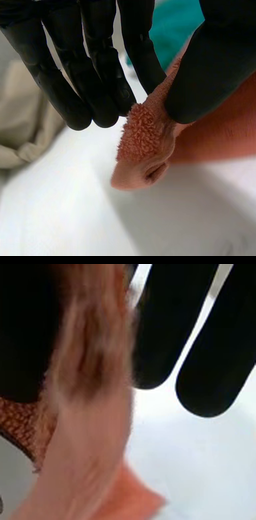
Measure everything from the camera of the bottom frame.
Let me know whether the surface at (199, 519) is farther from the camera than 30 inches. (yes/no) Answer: No.
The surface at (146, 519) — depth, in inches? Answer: I'd say 12.6 inches.
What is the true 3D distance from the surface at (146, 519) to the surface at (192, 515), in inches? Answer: Estimated: 1.7 inches.
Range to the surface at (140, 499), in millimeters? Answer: It's roughly 328 millimeters from the lens.
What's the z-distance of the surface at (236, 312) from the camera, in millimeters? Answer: I'd say 133 millimeters.
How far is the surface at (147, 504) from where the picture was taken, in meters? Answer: That's 0.330 meters.
